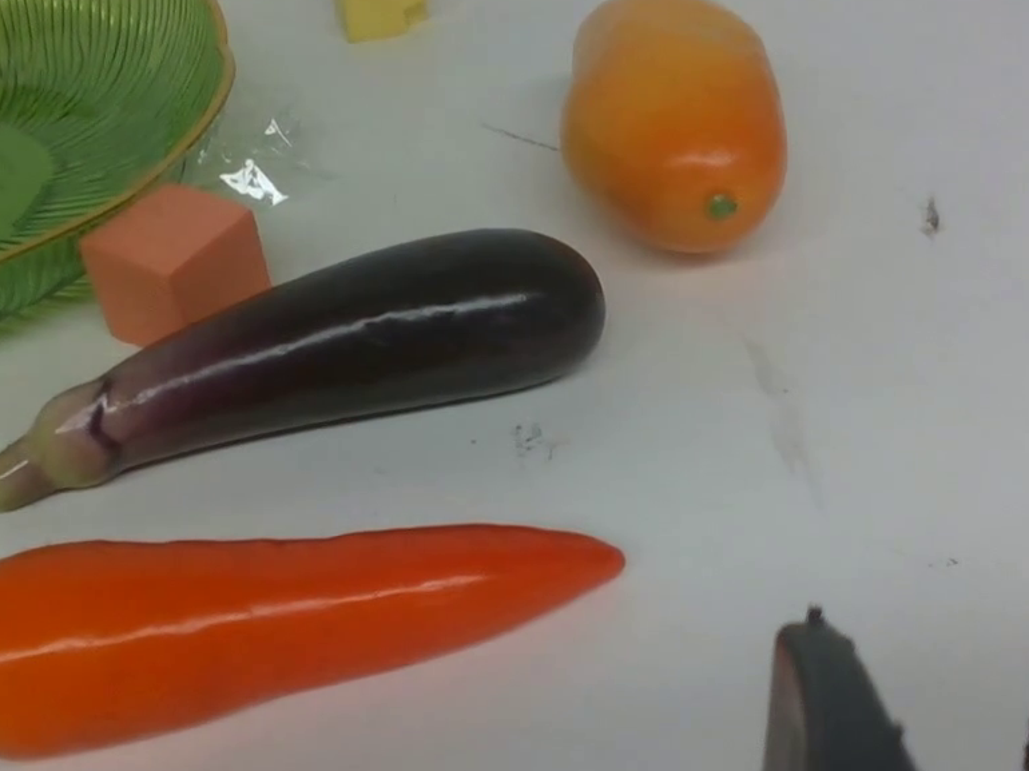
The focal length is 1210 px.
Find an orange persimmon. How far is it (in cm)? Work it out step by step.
Position in the image: (674, 147)
Endpoints: (561, 120), (782, 120)
Apparent span = 782 − 561 = 221 px
Physical span ≈ 6.4 cm
Depth = focal length × physical span ÷ apparent span = 1210 × 6.4 ÷ 221 = 35.0 cm
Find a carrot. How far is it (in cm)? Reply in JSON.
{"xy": [108, 642], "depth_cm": 24.7}
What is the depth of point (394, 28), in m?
0.49
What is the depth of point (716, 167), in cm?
33.1
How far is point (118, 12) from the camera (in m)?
0.46
